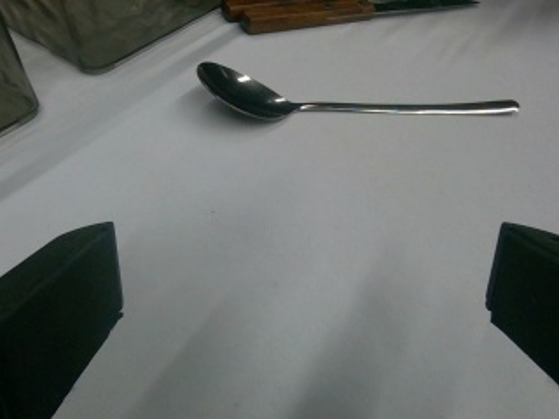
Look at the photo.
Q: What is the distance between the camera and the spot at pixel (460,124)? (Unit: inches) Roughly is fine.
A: 8 in
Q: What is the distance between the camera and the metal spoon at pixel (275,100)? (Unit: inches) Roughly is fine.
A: 8 in
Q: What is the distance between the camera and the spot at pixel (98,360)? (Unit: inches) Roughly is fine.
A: 5 in
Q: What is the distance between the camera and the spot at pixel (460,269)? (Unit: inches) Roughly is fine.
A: 6 in
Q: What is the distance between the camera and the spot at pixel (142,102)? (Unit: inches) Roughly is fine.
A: 7 in
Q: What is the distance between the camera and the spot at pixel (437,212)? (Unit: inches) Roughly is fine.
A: 7 in
